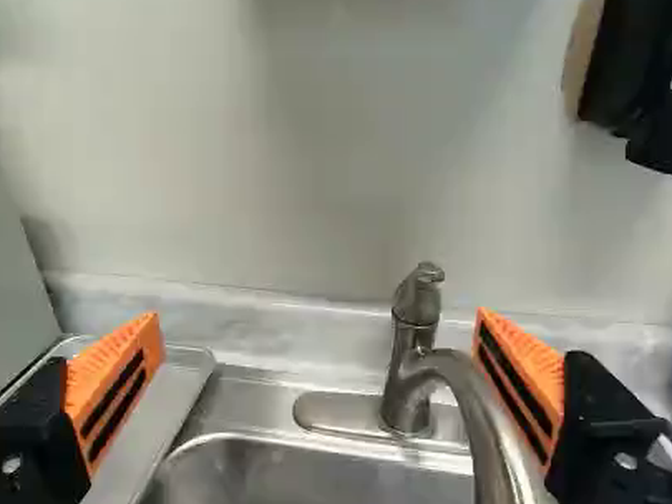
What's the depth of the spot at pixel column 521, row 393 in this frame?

The spot at pixel column 521, row 393 has a depth from the camera of 14.3 cm.

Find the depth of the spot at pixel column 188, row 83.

The z-distance from the camera to the spot at pixel column 188, row 83 is 39.9 cm.

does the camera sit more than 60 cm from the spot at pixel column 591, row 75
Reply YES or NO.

NO.

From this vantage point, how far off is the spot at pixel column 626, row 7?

Relative to the camera, the spot at pixel column 626, row 7 sits at a depth of 31.2 cm.

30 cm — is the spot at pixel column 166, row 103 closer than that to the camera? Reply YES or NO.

NO.

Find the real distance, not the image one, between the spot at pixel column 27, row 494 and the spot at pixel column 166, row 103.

Taking depth into account, the spot at pixel column 27, row 494 and the spot at pixel column 166, row 103 are 40.4 cm apart.

